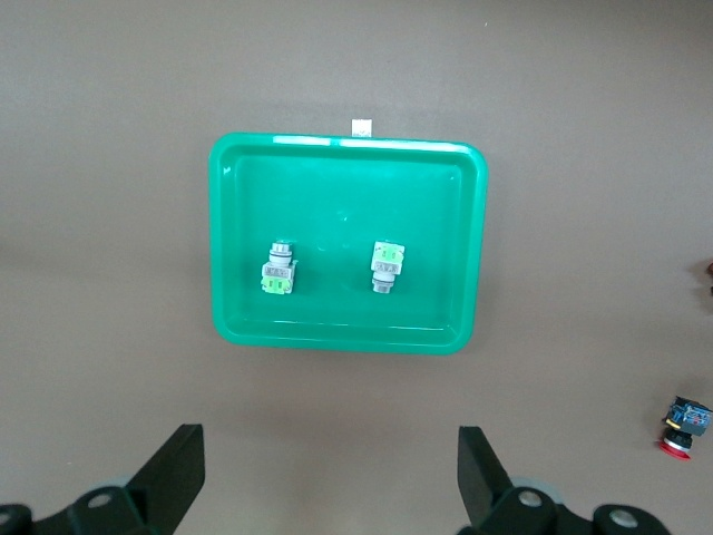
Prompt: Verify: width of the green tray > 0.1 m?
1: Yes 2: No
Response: 1: Yes

